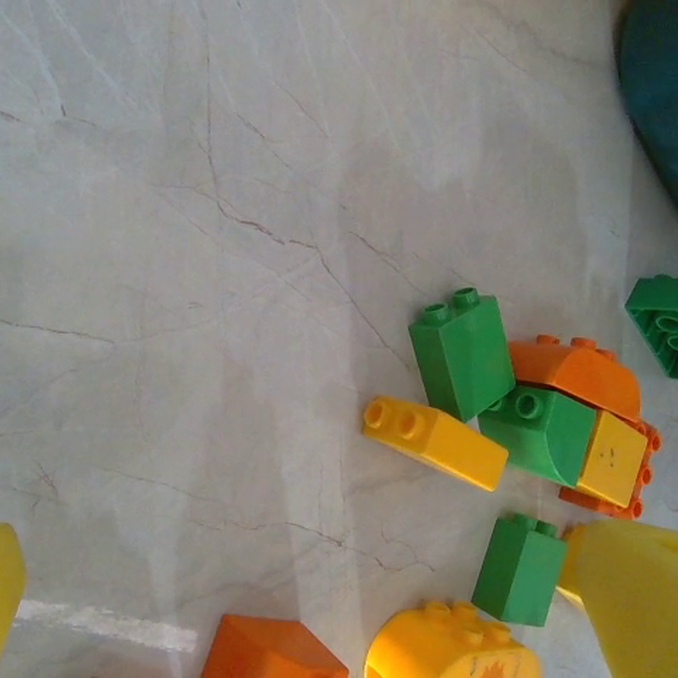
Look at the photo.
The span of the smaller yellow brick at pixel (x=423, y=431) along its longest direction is 5.0 cm.
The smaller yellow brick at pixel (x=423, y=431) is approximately 1.7 cm in width.
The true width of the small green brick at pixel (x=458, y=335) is 3.4 cm.
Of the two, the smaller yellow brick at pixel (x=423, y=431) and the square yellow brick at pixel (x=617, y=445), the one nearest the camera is the smaller yellow brick.
